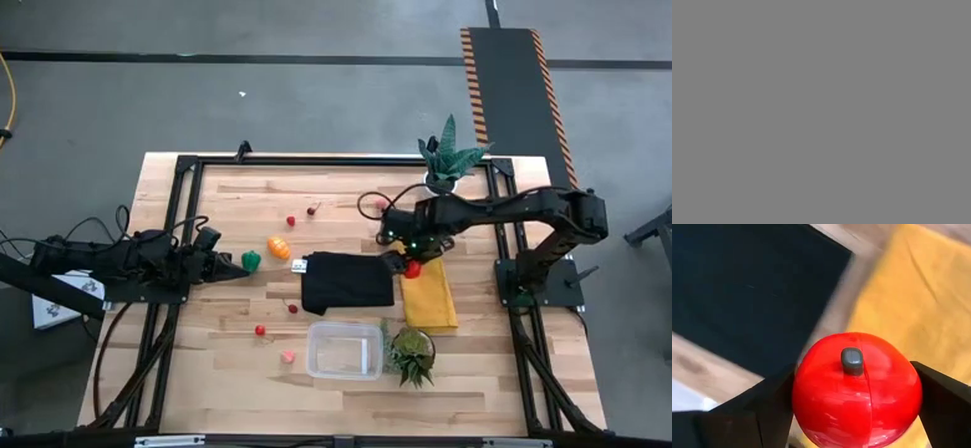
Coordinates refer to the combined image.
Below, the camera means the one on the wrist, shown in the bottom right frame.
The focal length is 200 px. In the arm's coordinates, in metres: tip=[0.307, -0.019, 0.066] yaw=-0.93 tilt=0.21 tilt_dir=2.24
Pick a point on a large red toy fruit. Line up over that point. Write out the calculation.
Large red toy fruit: at (857, 388)
Spot straight below the gripper: (856, 371)
Error right in the image ≈ 0.004 m
Error up in the image ≈ 0.011 m (as if seen from straight overhead; perspective puts the point's pixel below the landing spot)
Image right, in the arm's axes = (cos(yaw), sin(yaw)) = (cos(-0.93), sin(-0.93)) = (0.598, -0.802)
Image up, in the arm's axes = (-sin(yaw), cos(yaw)) = (0.802, 0.598)
Move = error right × image right + error up × image up = 0.004 × (0.598, -0.802) + 0.011 × (0.802, 0.598) = (0.011, 0.003) m
Goal = tip + move = (0.307, -0.019) + (0.011, 0.003) = (0.318, -0.016) m
Length of the move = √(0.011² + 0.003²) = 0.011 m
Lined up to begin with (within 0.02 m)? 0.011 < 0.02, so yes
